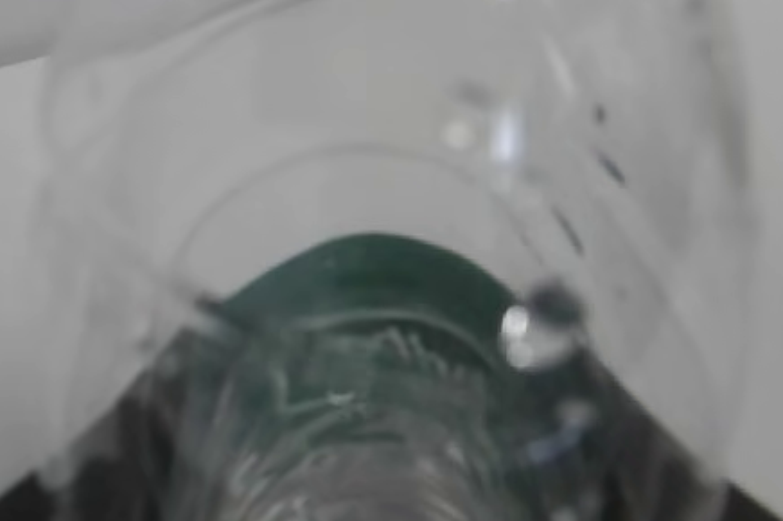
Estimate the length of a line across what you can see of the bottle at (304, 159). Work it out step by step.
Real size ≈ 21.2 cm
Endpoints: (51, 159), (744, 159)
Apparent size = 744 - 51 = 693 px
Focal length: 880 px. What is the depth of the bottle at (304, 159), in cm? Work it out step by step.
Distance = focal length * real size / apparent size = 880 * 21.2 / 693 = 26.9 cm
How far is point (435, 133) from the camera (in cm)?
28.5
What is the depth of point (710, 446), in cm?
19.5
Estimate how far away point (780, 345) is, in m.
0.219
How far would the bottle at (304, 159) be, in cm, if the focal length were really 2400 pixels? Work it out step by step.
Distance = focal length * real size / apparent size = 2400 * 21.2 / 693 = 73.4 cm
